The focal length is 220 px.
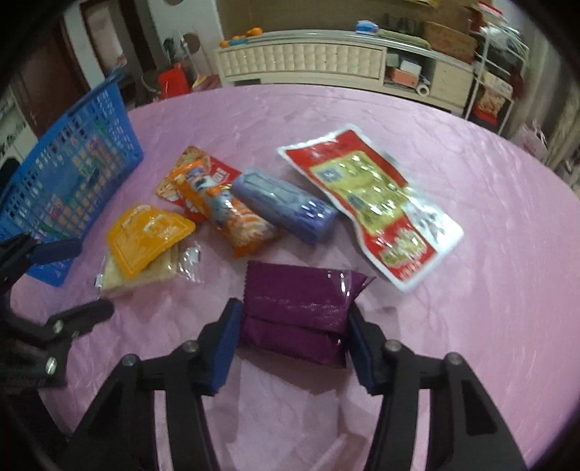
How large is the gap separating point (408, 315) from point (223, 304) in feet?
0.335

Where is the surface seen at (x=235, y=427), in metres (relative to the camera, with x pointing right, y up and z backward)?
(-0.029, -0.094, -0.082)

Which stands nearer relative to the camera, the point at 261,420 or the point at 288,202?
the point at 261,420

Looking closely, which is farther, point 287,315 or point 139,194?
point 139,194

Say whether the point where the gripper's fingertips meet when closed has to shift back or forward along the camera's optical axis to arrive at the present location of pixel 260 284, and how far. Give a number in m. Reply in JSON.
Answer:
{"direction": "back", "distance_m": 0.031}

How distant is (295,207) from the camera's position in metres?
0.121

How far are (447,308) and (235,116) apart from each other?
0.855 feet

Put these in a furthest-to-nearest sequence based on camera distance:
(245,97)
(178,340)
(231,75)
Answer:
(231,75) > (245,97) > (178,340)

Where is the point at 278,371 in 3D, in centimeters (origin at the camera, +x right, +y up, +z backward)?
(-0.7, -6.2, -9.7)

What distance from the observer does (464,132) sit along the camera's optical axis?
19.1 cm

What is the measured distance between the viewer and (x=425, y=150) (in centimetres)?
16.9

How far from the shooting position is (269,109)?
0.695 feet

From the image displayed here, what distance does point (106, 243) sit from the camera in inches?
5.63

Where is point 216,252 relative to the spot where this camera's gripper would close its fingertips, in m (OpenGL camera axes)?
(-0.048, 0.032, -0.002)

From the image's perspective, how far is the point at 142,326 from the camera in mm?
110

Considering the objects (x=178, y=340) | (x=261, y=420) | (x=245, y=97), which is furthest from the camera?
(x=245, y=97)

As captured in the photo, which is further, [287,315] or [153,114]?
[153,114]

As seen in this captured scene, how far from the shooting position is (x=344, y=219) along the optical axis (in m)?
0.134

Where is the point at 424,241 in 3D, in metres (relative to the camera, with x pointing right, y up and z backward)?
(0.083, 0.002, -0.122)

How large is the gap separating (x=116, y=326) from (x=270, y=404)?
4.56 inches

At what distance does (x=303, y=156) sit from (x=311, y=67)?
1156 mm

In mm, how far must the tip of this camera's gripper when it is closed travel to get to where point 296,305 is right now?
41

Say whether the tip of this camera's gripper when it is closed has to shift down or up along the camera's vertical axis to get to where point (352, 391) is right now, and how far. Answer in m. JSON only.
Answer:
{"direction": "down", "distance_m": 0.035}

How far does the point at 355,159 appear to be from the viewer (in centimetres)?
14.9

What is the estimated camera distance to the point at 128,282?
119 mm

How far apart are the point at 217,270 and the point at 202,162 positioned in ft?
0.315

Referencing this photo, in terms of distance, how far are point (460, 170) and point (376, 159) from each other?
0.311 ft
